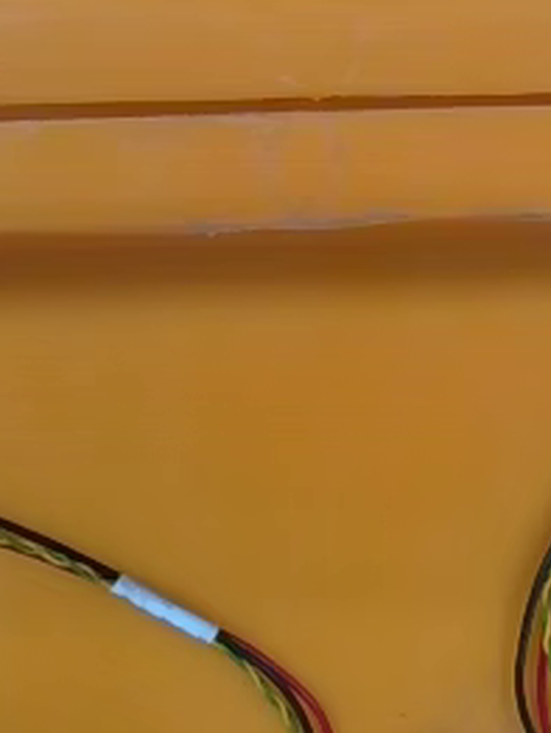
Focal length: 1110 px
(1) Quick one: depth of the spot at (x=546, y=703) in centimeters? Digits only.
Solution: 23.5
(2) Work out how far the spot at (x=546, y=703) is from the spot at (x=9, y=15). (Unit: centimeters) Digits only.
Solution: 17.2
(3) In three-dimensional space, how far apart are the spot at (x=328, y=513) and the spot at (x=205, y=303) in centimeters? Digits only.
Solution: 5.0
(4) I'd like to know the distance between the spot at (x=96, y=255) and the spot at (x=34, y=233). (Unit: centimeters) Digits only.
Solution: 6.2
